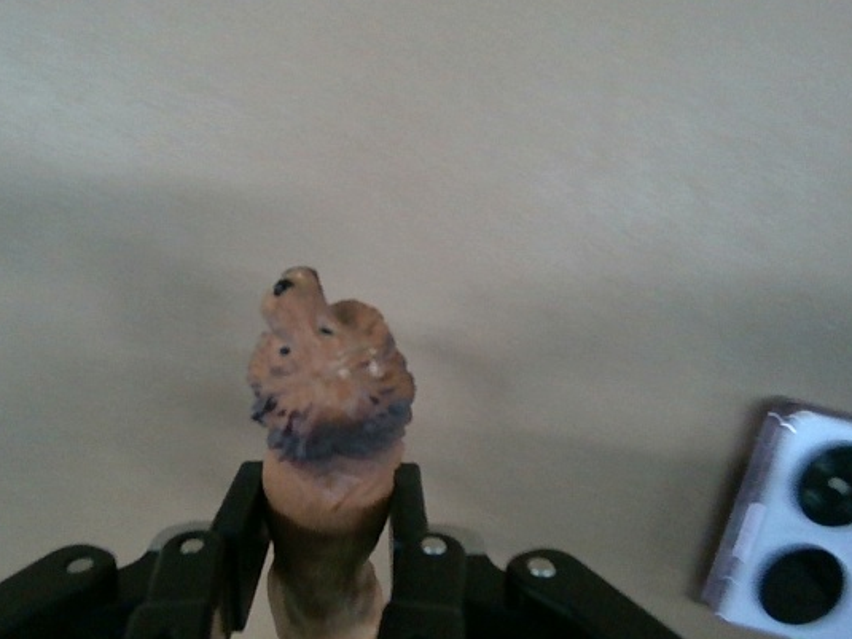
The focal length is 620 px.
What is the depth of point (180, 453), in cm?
24.1
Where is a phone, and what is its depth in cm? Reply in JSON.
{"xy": [808, 528], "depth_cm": 21.3}
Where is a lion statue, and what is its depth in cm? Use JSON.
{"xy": [327, 419], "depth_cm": 10.8}
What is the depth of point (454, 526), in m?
0.235
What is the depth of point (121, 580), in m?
0.113
